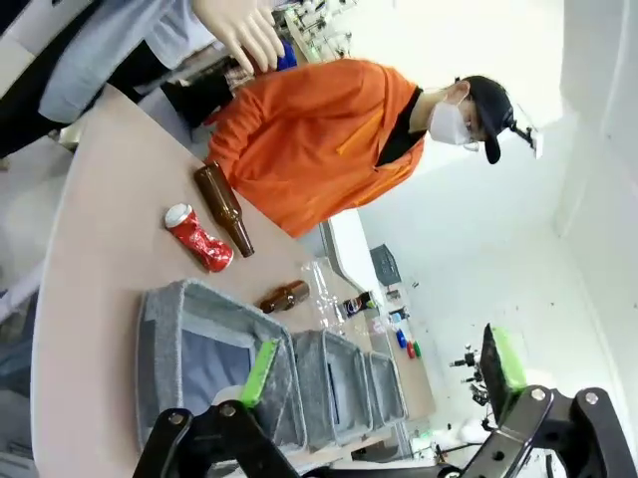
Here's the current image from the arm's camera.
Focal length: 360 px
Seen from the camera, the point at [525, 241] lies at a depth of 3.79m.
The real-world distance between the point at [529, 322] and the point at [564, 329] is approximately 0.44m.
Measured from the camera, the point at [125, 449] is 0.32m away.
The depth at the point at [529, 322] is 3.38m.
The camera sees the point at [393, 325] at a depth of 2.24m.
The camera's distance to the point at [48, 161] comes out to 1.05m.
